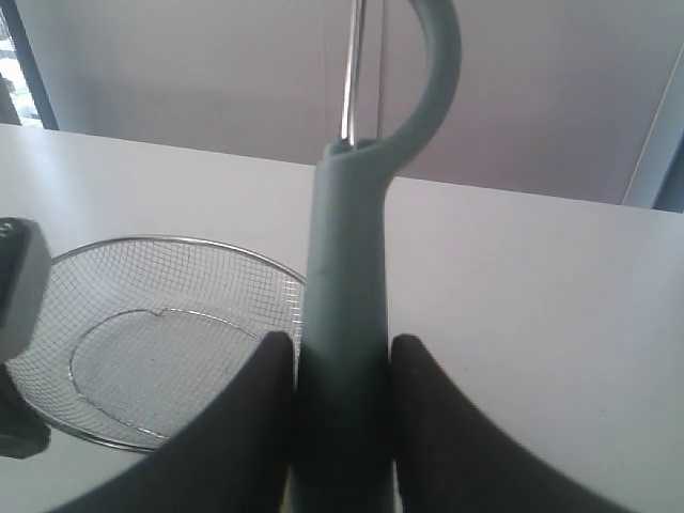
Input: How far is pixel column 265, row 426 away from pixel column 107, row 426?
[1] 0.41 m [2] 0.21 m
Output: [1]
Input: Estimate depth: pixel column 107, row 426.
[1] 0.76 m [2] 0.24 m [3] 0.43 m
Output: [3]
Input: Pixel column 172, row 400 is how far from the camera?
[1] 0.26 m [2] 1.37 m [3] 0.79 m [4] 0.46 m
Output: [4]
